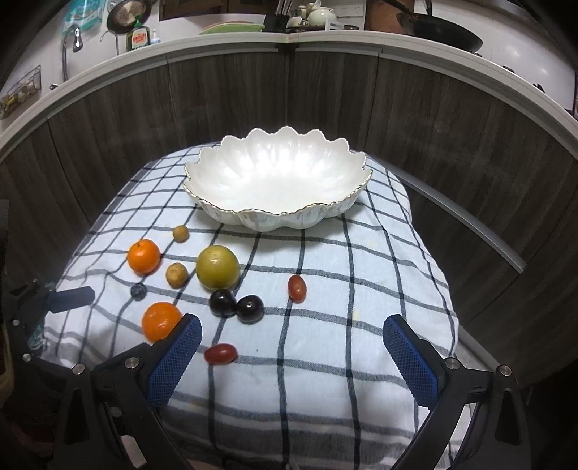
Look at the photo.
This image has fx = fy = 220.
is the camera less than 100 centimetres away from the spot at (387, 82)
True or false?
True.

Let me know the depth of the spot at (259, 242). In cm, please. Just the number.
28.9

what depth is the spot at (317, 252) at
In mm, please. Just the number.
276

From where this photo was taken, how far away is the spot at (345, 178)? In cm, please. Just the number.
35.2

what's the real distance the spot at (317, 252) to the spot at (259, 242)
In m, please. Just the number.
0.077

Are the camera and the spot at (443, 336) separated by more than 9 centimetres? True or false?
True.

